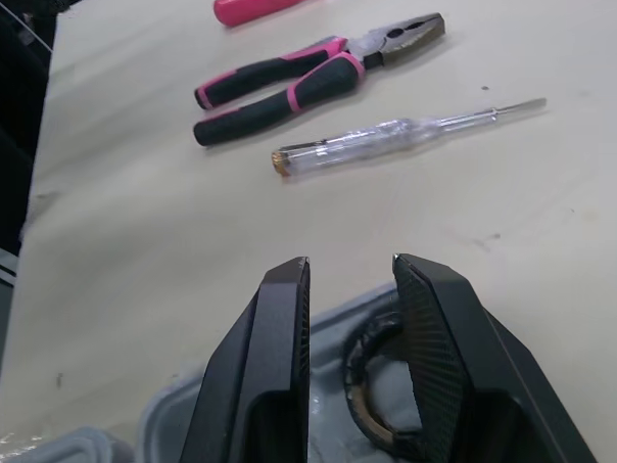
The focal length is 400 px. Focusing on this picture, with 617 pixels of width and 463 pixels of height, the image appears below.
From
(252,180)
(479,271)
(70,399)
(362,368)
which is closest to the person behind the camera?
(362,368)

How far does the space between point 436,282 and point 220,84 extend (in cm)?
22.5

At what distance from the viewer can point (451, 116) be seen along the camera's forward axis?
20.6cm

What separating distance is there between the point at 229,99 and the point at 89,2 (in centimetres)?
39.8

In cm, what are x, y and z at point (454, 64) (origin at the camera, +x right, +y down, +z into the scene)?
(8.3, -9.5, 22.9)

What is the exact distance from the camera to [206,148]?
10.05 inches

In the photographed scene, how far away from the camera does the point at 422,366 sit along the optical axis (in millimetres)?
80

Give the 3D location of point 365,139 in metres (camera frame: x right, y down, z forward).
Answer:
(0.028, -0.046, 0.201)

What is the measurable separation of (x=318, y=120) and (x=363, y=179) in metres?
0.059

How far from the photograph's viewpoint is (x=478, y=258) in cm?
15.7

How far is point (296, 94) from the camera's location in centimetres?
22.9

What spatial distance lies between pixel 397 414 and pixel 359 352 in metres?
0.022

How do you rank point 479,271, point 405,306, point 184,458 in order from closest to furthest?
point 184,458 → point 405,306 → point 479,271

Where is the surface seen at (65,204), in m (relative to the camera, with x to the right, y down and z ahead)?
(-0.161, -0.018, 0.268)

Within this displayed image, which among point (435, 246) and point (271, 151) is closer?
point (435, 246)

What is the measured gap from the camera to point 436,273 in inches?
3.19

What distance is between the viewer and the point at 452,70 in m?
0.227

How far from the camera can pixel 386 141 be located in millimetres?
199

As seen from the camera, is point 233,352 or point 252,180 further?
point 252,180

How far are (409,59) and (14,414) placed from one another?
276 millimetres

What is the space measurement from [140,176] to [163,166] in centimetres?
1.7

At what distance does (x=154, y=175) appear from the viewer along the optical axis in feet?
0.839

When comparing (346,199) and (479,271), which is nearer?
(479,271)
